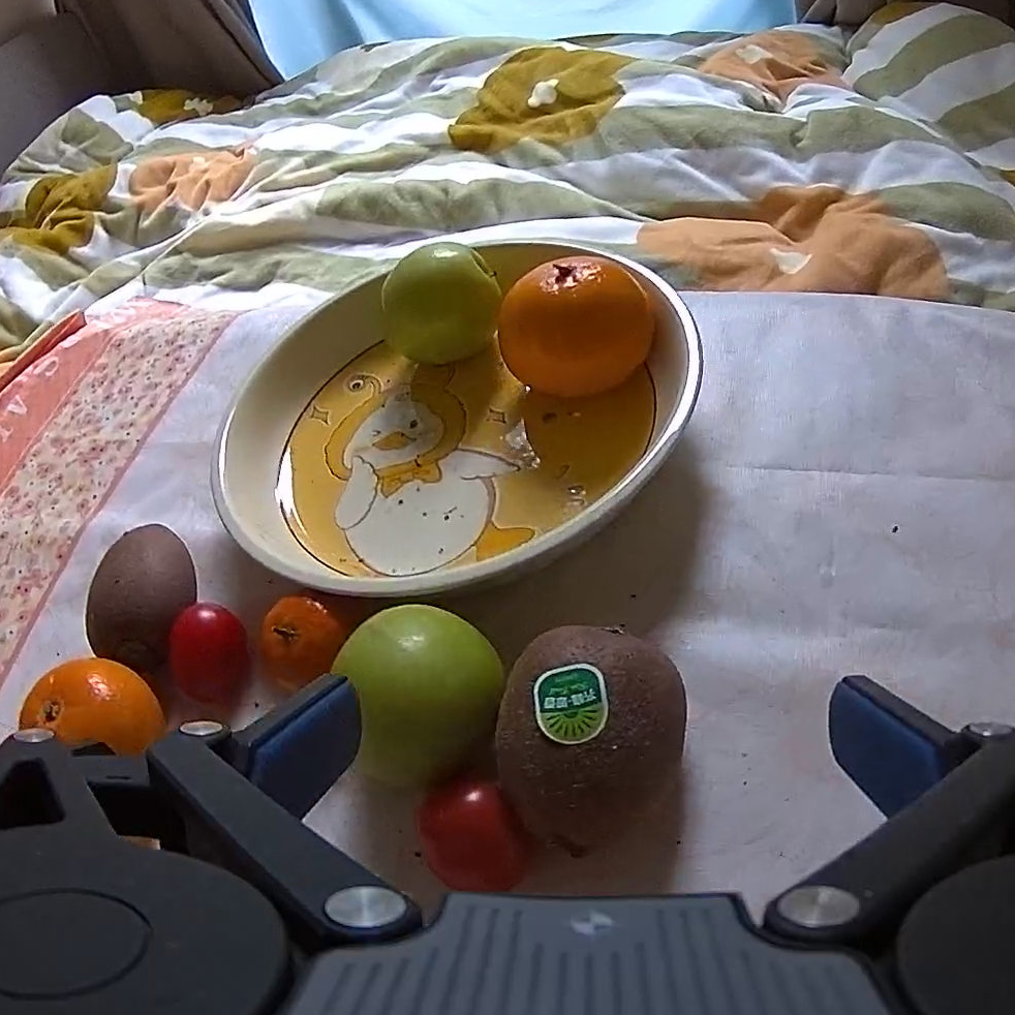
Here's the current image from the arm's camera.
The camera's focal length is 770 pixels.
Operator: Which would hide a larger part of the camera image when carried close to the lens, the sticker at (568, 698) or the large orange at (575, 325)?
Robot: the large orange
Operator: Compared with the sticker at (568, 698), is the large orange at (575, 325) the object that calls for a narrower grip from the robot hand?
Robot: no
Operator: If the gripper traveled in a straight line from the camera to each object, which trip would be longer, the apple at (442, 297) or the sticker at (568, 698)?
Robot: the apple
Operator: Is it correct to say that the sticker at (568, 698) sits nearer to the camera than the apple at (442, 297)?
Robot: yes
